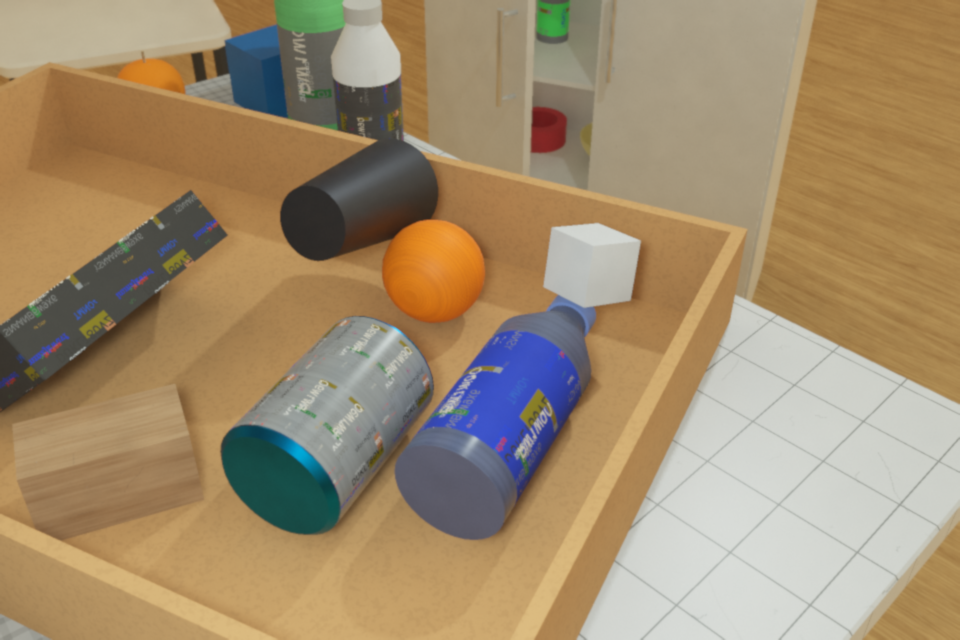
Along the viewing direction, how far away is the block at (x=106, y=463), in inches? 21 in
What's the range from the camera to the cube at (x=591, y=264), in inches? 24 in
I need to know which is nearer the camera, the cup at (x=360, y=201) or the can at (x=327, y=425). the can
What is the distance between the can at (x=327, y=425) and the block at (x=106, y=463), measured point to point, in inches? 5 in
What's the camera depth reading for the spot at pixel (x=551, y=166), in inches? 80 in
How far away does the spot at pixel (x=8, y=126) sit from the point where this was shot, in inches? 33 in
the depth at the spot at pixel (x=64, y=626), in inches? 19 in
How far does the camera sit from the spot at pixel (x=521, y=234), in inches? 29 in
